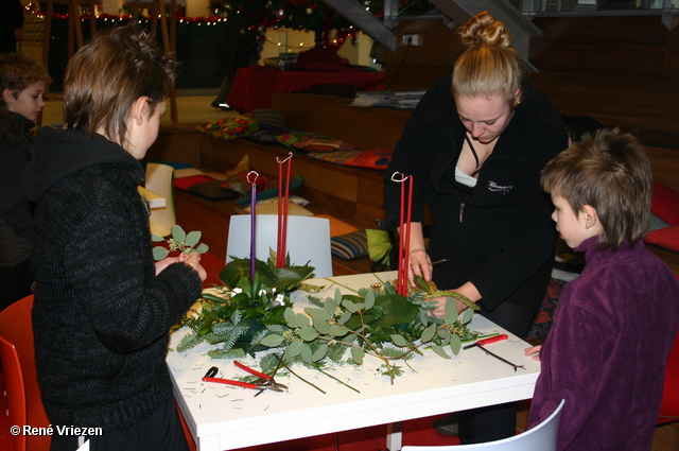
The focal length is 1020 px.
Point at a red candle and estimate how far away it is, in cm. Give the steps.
Location: (404, 230)
Edge pixels: (402, 295), (405, 175)
Apparent size = sqrt((405 - 402)^2 + (295 - 175)^2) = 120 px
Actual size ≈ 28.0 cm
Distance = focal length * actual size / apparent size = 1020 * 28.0 / 120 = 238.0 cm
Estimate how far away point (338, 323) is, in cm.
216.5
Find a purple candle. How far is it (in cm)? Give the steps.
Location: (253, 223)
Edge pixels: (251, 281), (253, 171)
Apparent size = sqrt((253 - 251)^2 + (281 - 171)^2) = 110 px
Actual size ≈ 24.0 cm
Distance = focal length * actual size / apparent size = 1020 * 24.0 / 110 = 222.5 cm
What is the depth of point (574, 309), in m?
2.03
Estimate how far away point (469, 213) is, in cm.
258.2
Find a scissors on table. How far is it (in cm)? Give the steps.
Location: (254, 385)
Edge pixels: (205, 374), (286, 386)
Apparent size = sqrt((286 - 205)^2 + (386 - 374)^2) = 82 px
Actual size ≈ 16.4 cm
Distance = focal length * actual size / apparent size = 1020 * 16.4 / 82 = 204.0 cm
